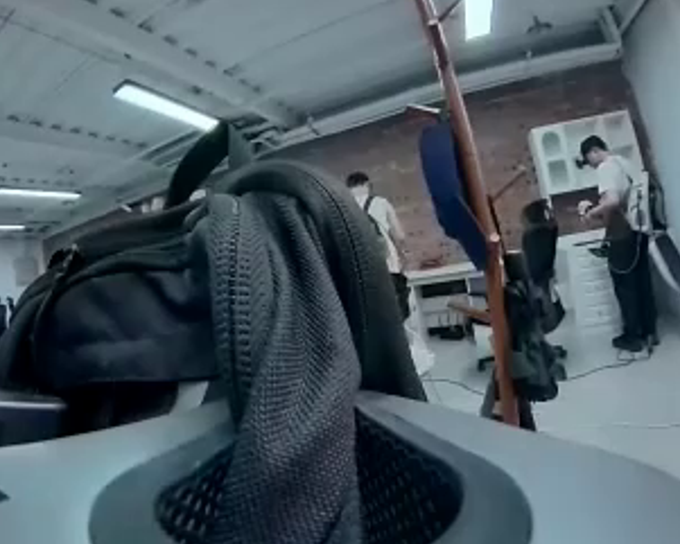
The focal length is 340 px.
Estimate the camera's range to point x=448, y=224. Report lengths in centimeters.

58.1 cm

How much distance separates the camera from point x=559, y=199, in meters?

2.865 m

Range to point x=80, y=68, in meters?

2.009 m

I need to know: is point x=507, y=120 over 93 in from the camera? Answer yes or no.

yes

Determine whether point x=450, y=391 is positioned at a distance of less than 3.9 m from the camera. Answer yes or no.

yes

